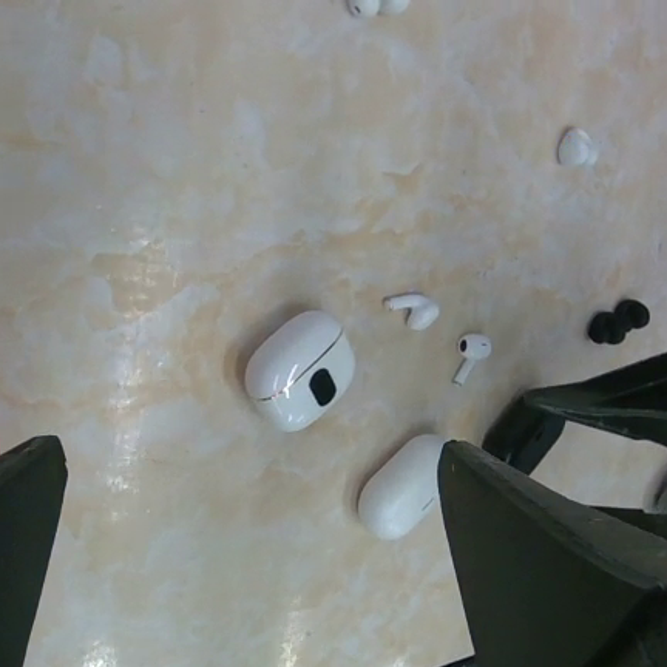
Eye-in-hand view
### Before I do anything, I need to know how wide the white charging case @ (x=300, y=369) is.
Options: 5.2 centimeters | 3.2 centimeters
5.2 centimeters

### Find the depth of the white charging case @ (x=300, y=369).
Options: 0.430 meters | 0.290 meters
0.290 meters

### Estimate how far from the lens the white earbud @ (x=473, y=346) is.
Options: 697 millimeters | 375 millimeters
375 millimeters

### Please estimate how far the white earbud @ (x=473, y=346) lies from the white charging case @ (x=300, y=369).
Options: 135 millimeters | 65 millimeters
135 millimeters

